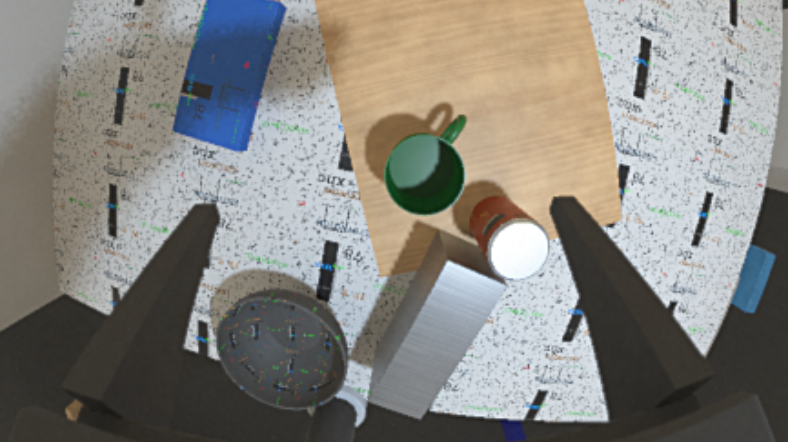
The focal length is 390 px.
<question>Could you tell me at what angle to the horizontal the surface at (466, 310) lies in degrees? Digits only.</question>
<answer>0</answer>
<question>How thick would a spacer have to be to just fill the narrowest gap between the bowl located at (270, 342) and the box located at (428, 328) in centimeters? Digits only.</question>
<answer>3.1</answer>
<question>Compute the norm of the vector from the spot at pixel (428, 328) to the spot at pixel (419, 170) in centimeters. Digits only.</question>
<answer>18.9</answer>
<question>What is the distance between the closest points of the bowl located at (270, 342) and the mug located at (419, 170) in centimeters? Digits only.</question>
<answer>16.1</answer>
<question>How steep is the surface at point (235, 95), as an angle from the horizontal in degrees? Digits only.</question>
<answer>0</answer>
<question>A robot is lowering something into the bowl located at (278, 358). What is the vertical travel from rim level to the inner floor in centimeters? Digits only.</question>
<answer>7.9</answer>
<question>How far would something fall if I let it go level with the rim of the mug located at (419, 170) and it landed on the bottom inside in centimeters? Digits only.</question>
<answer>8.8</answer>
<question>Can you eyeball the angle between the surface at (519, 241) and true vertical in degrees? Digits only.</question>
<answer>90</answer>
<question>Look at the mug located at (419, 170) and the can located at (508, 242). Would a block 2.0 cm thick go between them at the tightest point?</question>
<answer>Yes.</answer>
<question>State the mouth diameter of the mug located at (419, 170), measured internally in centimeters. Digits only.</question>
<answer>7.9</answer>
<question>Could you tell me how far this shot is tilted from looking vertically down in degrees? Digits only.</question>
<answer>15</answer>
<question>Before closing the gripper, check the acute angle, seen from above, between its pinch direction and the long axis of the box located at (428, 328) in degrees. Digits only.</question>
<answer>65</answer>
